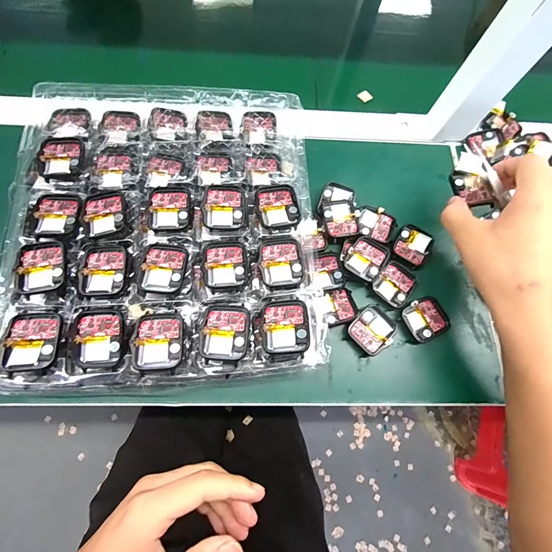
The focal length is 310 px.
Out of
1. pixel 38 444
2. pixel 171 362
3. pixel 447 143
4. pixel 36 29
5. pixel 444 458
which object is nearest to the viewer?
pixel 171 362

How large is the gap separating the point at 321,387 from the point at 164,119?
30.8cm

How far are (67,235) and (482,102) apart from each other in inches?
17.04

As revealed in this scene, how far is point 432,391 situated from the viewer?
0.31m

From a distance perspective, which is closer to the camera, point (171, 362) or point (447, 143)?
point (171, 362)

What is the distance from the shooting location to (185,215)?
271mm

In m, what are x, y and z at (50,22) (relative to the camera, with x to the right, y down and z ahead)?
(-0.544, -0.610, 0.697)

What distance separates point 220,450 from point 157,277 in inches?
14.75

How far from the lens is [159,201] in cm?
27.2

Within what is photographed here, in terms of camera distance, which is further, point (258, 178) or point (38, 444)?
point (38, 444)

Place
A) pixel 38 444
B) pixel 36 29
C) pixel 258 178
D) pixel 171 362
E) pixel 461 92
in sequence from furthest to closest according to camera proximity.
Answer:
1. pixel 38 444
2. pixel 36 29
3. pixel 461 92
4. pixel 258 178
5. pixel 171 362

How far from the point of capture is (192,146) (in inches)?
11.78

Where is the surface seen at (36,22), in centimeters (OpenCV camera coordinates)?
(-56.1, -59.3, 67.5)

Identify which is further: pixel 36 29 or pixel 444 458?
pixel 444 458

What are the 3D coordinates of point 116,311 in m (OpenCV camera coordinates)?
(-0.126, 0.028, 0.239)

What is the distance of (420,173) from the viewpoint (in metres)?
0.37

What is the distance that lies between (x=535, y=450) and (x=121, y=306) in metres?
0.33

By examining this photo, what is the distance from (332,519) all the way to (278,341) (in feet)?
2.97

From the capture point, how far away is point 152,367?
0.23 metres

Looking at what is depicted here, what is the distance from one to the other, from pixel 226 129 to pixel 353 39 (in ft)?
1.88

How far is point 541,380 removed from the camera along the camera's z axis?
237 mm

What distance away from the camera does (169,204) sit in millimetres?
273

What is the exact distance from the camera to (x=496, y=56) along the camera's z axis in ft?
0.95
